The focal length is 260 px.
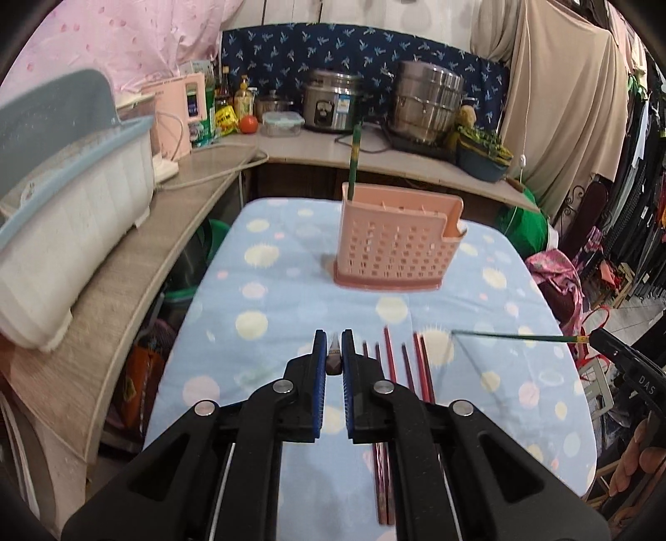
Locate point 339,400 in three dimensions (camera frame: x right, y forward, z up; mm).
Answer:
(6, 273, -153)

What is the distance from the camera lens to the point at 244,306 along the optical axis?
1.162 feet

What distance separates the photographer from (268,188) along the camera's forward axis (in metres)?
0.880

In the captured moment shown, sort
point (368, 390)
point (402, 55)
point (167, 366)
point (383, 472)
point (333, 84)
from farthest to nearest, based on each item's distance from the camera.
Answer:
point (402, 55) > point (333, 84) > point (167, 366) > point (383, 472) > point (368, 390)

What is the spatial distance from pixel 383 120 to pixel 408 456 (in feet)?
4.544

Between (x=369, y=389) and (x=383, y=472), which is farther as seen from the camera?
(x=383, y=472)

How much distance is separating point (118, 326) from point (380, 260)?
0.367m

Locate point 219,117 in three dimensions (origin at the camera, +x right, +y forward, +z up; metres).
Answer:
(-0.461, 0.826, 0.617)

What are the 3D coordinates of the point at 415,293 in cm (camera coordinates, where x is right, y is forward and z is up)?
(13.3, 40.2, -3.8)

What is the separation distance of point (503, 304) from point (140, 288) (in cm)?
59.0

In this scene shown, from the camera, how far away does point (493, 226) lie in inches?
39.21

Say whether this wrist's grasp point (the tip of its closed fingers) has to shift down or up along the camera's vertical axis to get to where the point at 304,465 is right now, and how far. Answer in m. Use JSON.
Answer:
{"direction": "down", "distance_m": 0.172}

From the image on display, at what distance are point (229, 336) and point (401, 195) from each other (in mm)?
317

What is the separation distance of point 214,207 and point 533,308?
0.923m

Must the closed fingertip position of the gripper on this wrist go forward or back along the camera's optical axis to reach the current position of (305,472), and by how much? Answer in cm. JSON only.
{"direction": "forward", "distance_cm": 7.5}

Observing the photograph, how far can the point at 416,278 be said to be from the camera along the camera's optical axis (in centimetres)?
39.5

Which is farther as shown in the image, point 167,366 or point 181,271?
point 181,271

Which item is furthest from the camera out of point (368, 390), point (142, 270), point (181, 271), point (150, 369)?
point (181, 271)

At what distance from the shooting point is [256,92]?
1.038 metres

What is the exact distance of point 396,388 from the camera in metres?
0.072

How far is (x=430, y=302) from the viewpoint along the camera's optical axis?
391 millimetres

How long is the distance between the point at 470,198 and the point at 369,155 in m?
0.437

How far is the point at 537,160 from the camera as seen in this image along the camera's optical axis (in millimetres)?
992

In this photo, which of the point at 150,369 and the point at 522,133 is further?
the point at 522,133

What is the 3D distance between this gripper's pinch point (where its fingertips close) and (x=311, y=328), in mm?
218

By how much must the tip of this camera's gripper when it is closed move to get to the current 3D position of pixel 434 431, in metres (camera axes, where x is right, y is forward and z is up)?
(0.029, -0.072, -0.012)

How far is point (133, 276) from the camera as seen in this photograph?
0.279m
